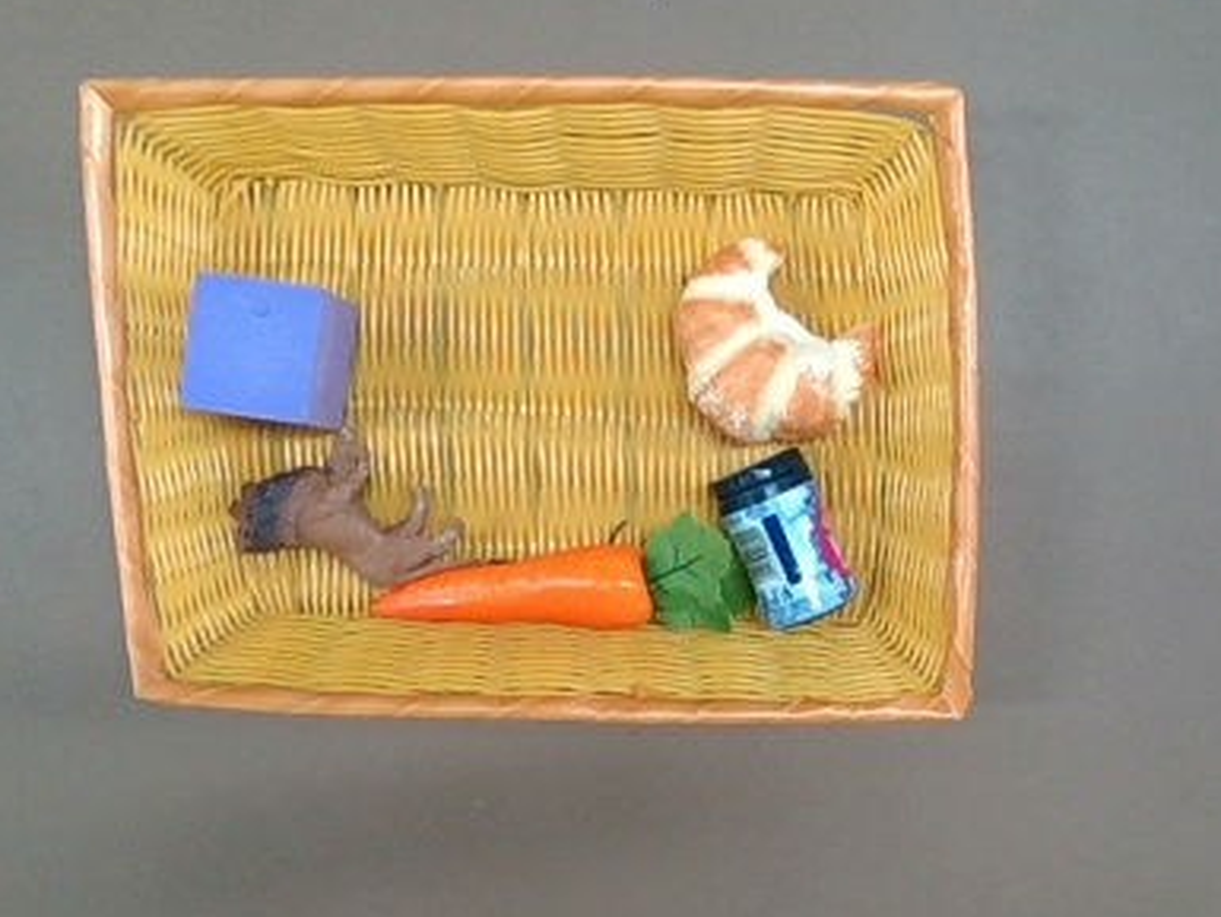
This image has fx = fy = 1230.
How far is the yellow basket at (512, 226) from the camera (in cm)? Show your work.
Physical size ≈ 39.4 cm
Edge pixels: (103, 399), (975, 399)
Apparent size = 975 - 103 = 872 px
Distance from the camera = focal length · physical size / apparent size = 1230 · 39.4 / 872 = 55.6 cm
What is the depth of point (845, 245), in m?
0.602
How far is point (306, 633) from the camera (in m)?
0.610
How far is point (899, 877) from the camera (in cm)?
64.1
